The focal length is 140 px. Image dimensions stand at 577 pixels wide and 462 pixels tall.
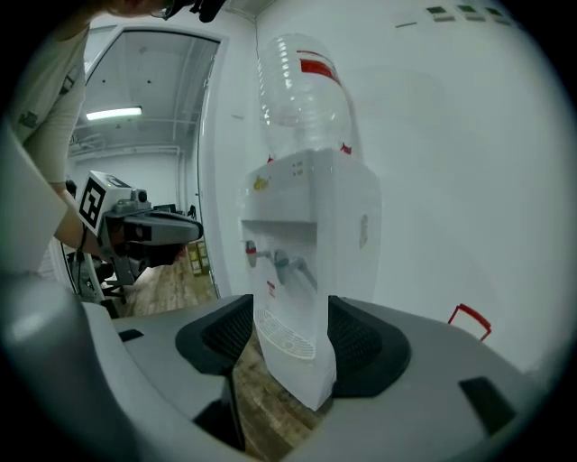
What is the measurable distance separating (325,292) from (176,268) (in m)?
2.564

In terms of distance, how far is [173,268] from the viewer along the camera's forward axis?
1.829 m

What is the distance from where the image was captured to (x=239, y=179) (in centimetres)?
79.5

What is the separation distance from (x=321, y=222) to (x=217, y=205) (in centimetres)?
73.7

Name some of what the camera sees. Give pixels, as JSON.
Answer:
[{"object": "ceiling strip light", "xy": [114, 113]}]

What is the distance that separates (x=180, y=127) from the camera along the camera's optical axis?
8.118 feet

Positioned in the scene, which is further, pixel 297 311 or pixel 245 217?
pixel 245 217

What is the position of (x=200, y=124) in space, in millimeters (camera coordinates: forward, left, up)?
(616, 539, 657)

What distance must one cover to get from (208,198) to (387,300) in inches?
36.84

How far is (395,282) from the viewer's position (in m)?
0.324

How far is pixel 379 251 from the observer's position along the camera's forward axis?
0.342m

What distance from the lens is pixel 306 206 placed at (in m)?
0.190

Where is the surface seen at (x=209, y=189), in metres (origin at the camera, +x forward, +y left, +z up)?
(0.698, 0.455, 0.245)

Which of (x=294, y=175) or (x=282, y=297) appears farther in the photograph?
(x=282, y=297)

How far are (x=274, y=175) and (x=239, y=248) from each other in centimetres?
71.8

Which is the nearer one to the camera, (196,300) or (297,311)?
(297,311)

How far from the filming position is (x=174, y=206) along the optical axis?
310.1 centimetres

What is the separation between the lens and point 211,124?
0.637 meters
